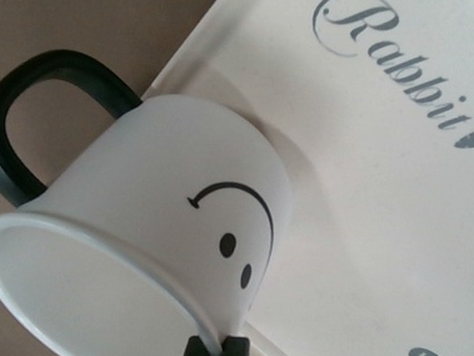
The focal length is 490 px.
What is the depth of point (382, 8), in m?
0.178
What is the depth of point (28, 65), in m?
0.162
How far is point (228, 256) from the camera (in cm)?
15.8
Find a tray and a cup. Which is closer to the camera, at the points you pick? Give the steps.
Tray: pixel (450, 290), depth ≈ 23.2 cm
Cup: pixel (141, 252), depth ≈ 13.4 cm
Compare the depths: 13.4 < 23.2
Answer: cup
